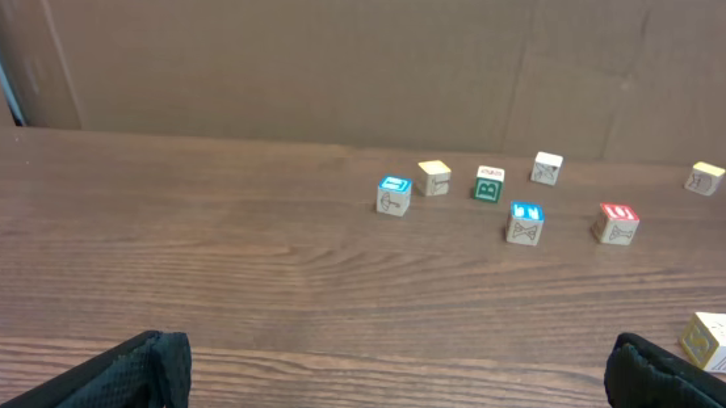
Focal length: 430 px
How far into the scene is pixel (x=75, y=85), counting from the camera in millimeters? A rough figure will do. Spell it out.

six hundred forty-seven millimetres

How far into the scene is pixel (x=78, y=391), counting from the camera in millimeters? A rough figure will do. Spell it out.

sixty-seven millimetres

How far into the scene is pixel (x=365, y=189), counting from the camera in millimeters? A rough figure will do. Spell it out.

five hundred three millimetres

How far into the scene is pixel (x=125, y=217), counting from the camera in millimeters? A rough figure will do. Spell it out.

four hundred thirty-eight millimetres

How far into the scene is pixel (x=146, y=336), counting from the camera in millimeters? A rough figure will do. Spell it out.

eighty-seven millimetres

